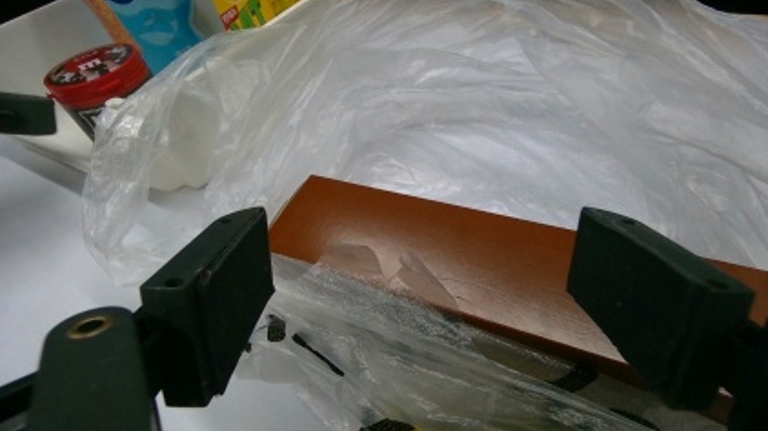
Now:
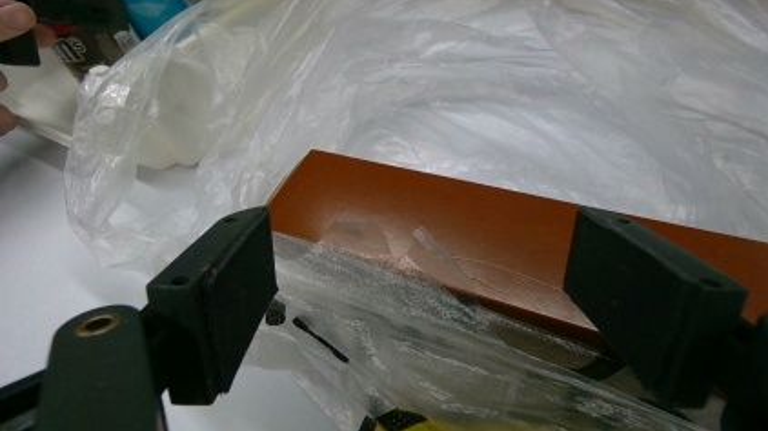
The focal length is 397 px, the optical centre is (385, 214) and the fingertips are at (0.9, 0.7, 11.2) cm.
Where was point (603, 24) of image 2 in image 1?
[585, 53]
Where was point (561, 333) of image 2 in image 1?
[538, 348]
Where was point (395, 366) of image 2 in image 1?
[386, 379]
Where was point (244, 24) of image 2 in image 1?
[249, 57]
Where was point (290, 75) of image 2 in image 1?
[291, 104]
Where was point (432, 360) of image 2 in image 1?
[419, 374]
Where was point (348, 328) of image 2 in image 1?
[343, 344]
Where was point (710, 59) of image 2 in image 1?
[680, 88]
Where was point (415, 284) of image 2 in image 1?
[405, 303]
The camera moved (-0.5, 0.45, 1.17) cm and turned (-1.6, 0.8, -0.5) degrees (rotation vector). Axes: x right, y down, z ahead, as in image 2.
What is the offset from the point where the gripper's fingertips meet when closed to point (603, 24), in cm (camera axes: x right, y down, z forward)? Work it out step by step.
Same point in image 1: (585, 53)
Lens distortion: small
Corrected for the turn = (585, 53) rotated by (1.6, -0.8, 0.5) degrees = (582, 43)
Parallax in x = 582 − 603 = -21 px
Pixels from centre = 582 − 385 = 197 px
Depth = (focal length × move right − pixels from centre × move ahead) / parallax = (397 × (-0.5) − 197 × 1.17) / (-21) = (-198.5 − 230.49) / (-21) = -428.99 / (-21) = 20.4 cm
Right of the camera ≈ 11.3 cm
Down from the camera ≈ -9.9 cm
From the fingertips = (right, down, depth) − fingertips = (11.3, -9.9, 20.4) − (0.9, 0.7, 11.2) = (10.4, -10.6, 9.2) cm
Is that point where the fingertips would close? no
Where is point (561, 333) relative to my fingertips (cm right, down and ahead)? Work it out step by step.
Same point in image 1: (538, 348)
Lens distortion: small
Corrected for the turn = (538, 348) rotated by (1.6, -0.8, 0.5) degrees = (529, 336)
Parallax in x = 529 − 561 = -32 px
Pixels from centre = 529 − 385 = 144 px
Depth = (focal length × move right − pixels from centre × move ahead) / parallax = (397 × (-0.5) − 144 × 1.17) / (-32) = (-198.5 − 168.48) / (-32) = -366.98 / (-32) = 11.5 cm
Right of the camera = (x − centre x) × depth / focal length = (561 − 385) × 11.5 / 397 = 5.1 cm
Down from the camera = (y − centre y) × depth / focal length = (333 − 214) × 11.5 / 397 = 3.4 cm
From the fingertips = (right, down, depth) − fingertips = (5.1, 3.4, 11.5) − (0.9, 0.7, 11.2) = (4.2, 2.7, 0.3) cm
Is that point where the fingertips would close? no
